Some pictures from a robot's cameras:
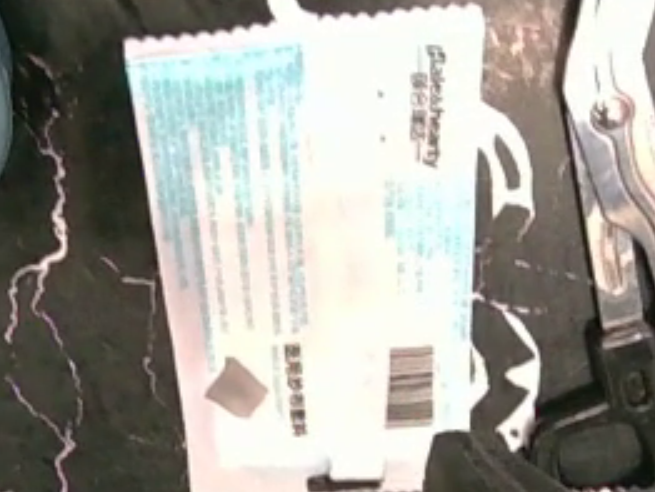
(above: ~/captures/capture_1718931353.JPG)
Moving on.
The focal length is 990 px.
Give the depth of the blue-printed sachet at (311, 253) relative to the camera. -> Approximately 18.4 cm
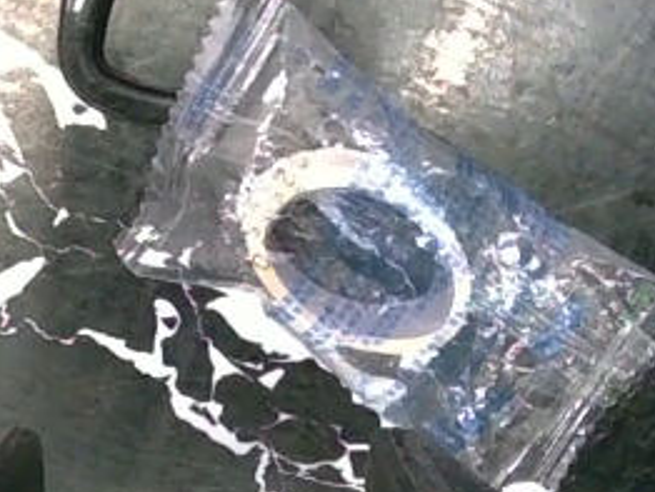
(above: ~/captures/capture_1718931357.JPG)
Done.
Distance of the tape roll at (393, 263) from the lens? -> Approximately 16.6 cm
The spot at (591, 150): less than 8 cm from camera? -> No
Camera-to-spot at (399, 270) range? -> Approximately 16.8 cm
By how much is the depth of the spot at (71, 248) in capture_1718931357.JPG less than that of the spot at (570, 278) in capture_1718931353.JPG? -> 3.1 cm
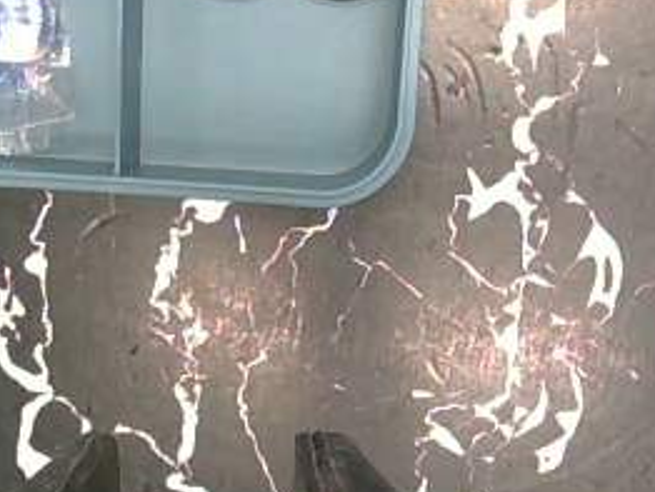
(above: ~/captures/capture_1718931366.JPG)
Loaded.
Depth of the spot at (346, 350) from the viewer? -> Approximately 30.1 cm
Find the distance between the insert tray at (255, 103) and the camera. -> Approximately 28.6 cm
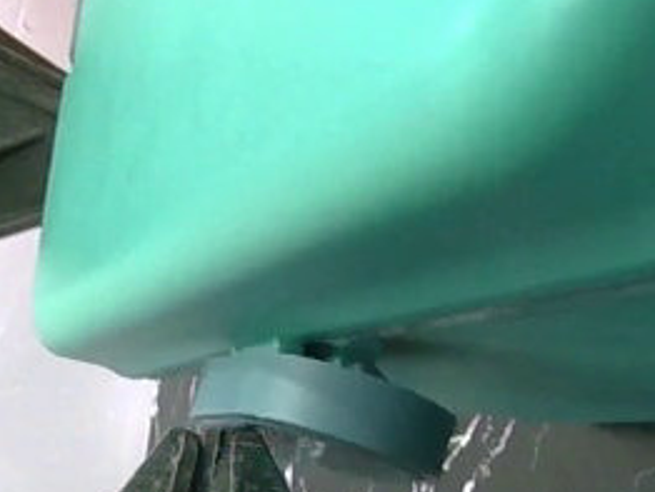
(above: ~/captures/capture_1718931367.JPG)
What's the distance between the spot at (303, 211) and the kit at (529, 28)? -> Approximately 3.6 cm
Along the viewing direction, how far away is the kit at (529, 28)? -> Approximately 6.8 cm
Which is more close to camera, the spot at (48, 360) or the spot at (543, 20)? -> The spot at (543, 20)
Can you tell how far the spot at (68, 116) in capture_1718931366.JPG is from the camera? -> Approximately 27.6 cm
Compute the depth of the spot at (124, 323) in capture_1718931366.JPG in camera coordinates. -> Approximately 30.1 cm
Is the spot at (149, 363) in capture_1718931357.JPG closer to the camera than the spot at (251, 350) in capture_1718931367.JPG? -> No
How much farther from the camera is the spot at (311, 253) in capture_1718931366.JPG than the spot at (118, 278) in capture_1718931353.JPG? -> 10.9 cm
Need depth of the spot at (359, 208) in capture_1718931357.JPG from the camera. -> Approximately 16.0 cm
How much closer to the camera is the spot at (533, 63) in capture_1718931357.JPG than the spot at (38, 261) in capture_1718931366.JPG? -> 13.6 cm
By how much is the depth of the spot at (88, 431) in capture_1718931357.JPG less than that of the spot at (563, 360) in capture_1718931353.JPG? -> 2.9 cm
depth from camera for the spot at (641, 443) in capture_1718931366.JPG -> Approximately 30.5 cm
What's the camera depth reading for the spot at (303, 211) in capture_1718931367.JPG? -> Approximately 9.8 cm
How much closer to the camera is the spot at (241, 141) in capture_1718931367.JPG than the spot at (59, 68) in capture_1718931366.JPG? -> 16.4 cm
